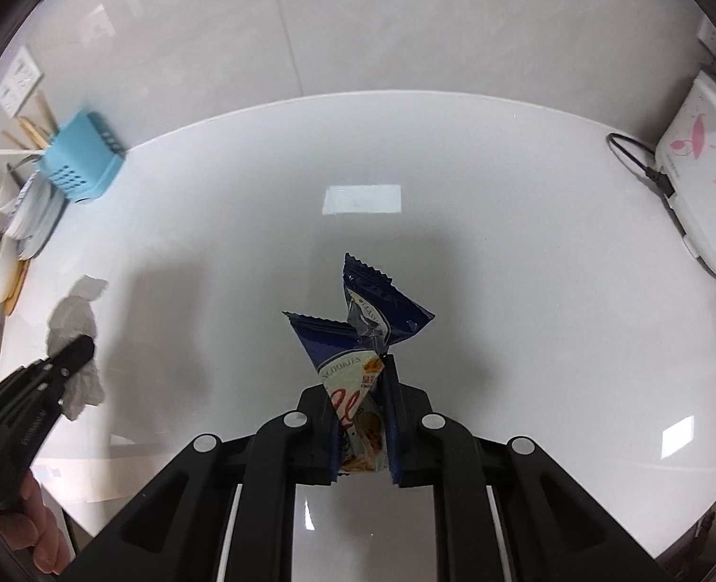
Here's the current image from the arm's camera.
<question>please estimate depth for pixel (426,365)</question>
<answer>Maybe 6.9 inches.</answer>
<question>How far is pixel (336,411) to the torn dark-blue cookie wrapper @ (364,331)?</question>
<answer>Looks like 1.2 inches.</answer>
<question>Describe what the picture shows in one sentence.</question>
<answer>A black gripper holds a crumpled dark-blue and cream snack wrapper over a glossy white table, while a second gripper at the left holds a crumpled white tissue-like item near a blue utensil holder and some dishes.</answer>
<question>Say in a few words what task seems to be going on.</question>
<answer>Clearing trash off a table.</answer>
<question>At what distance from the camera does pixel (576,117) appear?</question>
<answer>Around 10.0 inches.</answer>
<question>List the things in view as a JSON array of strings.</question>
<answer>["dark-blue and cream snack wrapper", "black gripper holding the wrapper", "second black gripper", "crumpled white tissue-like item", "human hand", "white table", "blue utensil holder", "utensils", "stacked dishes", "white appliance with a pink design", "black power cord", "grey tiled wall", "wall socket or switch plate"]</answer>
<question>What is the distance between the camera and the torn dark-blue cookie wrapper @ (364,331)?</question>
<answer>Depth: 4.0 inches.</answer>
